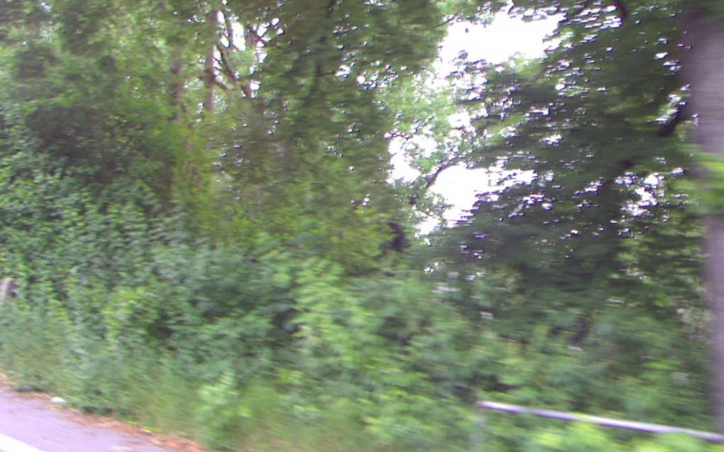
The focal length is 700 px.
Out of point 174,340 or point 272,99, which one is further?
point 272,99

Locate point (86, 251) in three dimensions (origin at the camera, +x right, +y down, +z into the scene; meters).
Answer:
(-2.86, 0.28, 7.81)

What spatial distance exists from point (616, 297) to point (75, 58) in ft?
22.6

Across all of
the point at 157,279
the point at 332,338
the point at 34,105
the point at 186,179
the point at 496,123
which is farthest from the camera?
the point at 186,179

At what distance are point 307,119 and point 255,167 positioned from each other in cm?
120

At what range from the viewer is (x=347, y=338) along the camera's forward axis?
5.46m

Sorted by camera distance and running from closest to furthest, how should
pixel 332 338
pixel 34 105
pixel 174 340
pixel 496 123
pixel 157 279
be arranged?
pixel 332 338, pixel 496 123, pixel 174 340, pixel 157 279, pixel 34 105

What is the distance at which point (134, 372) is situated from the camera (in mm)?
6188

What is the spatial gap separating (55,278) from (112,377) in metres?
2.69

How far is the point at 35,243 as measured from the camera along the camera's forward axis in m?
8.68

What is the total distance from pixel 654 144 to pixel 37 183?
22.1 feet

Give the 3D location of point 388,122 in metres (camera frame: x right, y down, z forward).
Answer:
(0.32, -1.09, 7.91)

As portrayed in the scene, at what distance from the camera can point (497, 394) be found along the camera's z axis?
15.9 feet

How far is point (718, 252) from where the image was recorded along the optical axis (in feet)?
10.5

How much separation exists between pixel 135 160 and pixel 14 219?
158 centimetres

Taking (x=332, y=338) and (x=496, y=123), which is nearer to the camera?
(x=332, y=338)

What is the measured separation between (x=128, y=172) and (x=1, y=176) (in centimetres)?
140

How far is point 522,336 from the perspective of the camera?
5.76 m

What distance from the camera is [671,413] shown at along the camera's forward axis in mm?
4860

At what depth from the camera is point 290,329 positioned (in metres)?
6.52

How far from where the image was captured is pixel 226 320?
7.19 m

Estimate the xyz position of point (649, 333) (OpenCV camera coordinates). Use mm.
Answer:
(2029, 720, 4707)

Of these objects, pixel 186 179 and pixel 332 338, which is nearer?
pixel 332 338
